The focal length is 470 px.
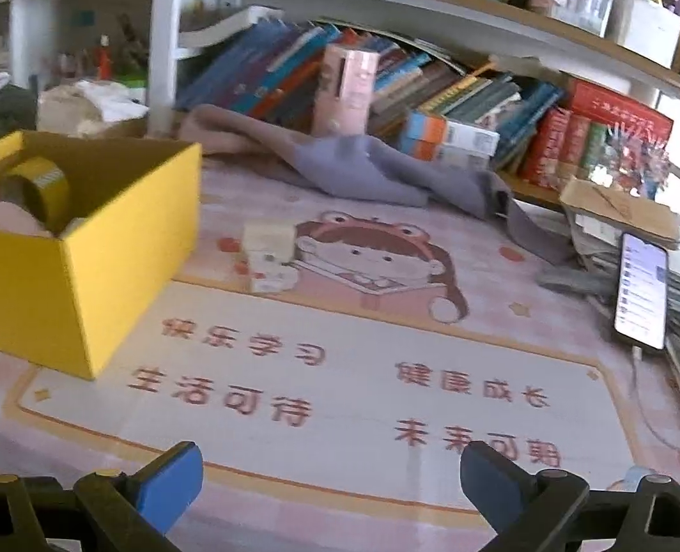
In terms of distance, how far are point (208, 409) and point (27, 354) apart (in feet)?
0.504

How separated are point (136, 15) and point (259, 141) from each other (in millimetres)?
582

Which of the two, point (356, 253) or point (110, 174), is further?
point (356, 253)

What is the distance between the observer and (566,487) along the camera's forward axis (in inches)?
3.12

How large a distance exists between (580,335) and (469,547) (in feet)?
1.005

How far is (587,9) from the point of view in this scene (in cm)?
54.9

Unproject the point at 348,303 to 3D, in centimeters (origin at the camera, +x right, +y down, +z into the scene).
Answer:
(0.8, 2.5, 44.8)

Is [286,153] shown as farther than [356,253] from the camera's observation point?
Yes

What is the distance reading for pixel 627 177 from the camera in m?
0.683

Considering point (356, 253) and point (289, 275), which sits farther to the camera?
point (356, 253)

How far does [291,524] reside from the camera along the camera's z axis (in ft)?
0.816

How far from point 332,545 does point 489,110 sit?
0.706 m

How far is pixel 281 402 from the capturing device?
0.330 metres

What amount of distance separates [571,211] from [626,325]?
0.183m

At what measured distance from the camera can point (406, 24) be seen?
0.827 meters

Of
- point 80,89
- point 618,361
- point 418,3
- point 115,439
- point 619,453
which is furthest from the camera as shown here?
point 418,3

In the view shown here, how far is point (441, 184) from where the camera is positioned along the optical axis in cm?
67.2

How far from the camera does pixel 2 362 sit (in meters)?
0.305

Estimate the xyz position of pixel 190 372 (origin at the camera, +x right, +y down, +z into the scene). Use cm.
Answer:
(-11.2, 7.0, 33.8)

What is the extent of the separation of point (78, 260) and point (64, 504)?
235 mm

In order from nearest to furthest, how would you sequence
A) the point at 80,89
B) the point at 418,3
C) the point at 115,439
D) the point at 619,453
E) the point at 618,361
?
the point at 115,439, the point at 619,453, the point at 618,361, the point at 80,89, the point at 418,3

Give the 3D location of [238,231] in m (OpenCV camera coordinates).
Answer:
(-0.115, -0.052, 0.535)

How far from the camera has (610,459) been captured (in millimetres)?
325
